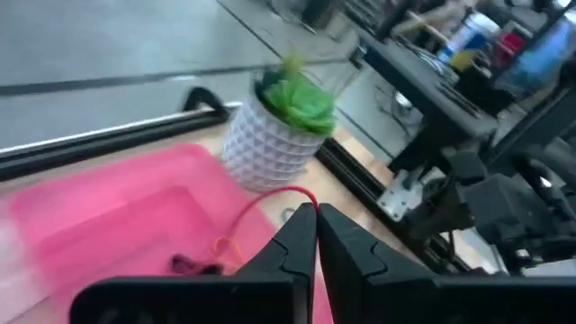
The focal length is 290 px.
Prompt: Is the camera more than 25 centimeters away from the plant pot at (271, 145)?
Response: yes

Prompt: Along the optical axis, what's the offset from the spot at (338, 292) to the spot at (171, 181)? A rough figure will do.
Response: 29 centimeters

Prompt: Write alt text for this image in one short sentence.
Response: A black gripper in front of a pink tray and a potted green plant.

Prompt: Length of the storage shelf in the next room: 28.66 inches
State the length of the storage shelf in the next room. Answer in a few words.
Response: 28.66 inches

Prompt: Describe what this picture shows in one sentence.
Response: A tilted, blurry view from above a black gripper shows a pink tray with wires in it, a green plant in a white textured pot, and dark equipment on the right.

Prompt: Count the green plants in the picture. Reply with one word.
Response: One

